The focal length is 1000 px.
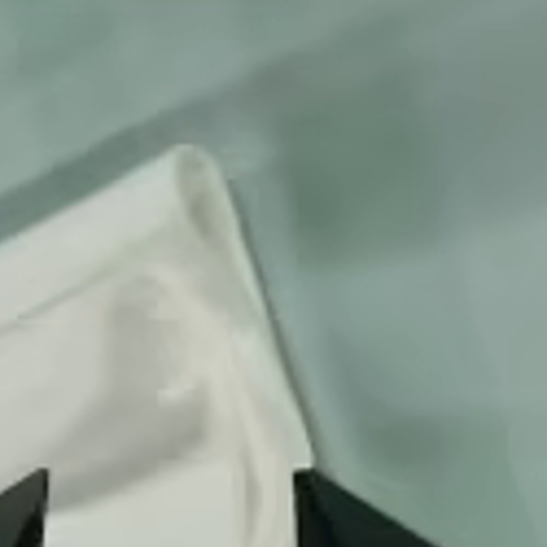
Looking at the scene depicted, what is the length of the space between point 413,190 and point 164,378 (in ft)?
0.33

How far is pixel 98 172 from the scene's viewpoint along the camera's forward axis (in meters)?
0.28

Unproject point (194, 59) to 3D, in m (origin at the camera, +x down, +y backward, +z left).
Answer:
(-0.054, -0.253, 0.020)

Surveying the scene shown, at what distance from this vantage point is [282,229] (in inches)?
9.95

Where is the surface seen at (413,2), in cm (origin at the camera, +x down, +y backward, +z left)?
(-5.7, -21.8, -2.9)

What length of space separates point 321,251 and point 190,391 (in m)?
0.06

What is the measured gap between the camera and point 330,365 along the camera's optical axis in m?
0.26

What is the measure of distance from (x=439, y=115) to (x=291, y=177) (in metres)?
0.04

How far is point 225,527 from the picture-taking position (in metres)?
0.29

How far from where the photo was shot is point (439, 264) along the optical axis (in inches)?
9.09

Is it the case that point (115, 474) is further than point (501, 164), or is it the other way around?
point (115, 474)

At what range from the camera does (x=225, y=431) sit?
11.05 inches

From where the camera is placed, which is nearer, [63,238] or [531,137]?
[531,137]

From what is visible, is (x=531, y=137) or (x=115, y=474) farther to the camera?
(x=115, y=474)

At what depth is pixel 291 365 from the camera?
0.26m

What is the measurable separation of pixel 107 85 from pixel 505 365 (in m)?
0.13

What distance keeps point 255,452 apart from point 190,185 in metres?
0.07

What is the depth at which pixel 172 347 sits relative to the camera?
0.28m

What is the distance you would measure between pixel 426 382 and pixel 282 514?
0.06m

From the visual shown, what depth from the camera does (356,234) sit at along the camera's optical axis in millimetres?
241

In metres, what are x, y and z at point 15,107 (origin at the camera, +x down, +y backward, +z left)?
(-0.050, -0.297, 0.077)
